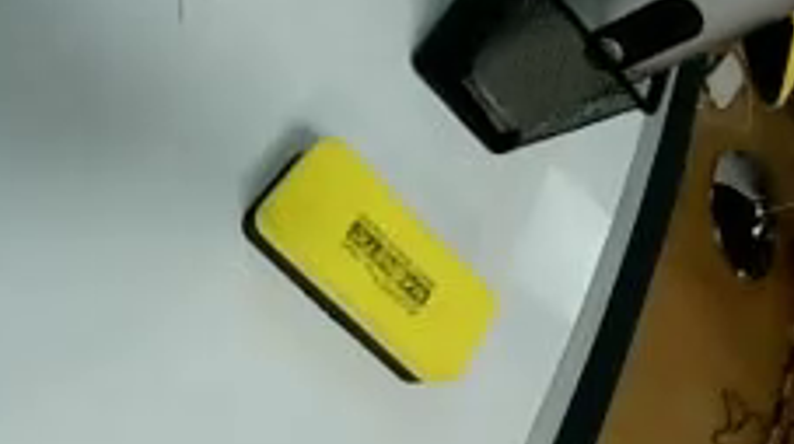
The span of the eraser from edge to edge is 55 millimeters.
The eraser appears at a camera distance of 295 millimeters.
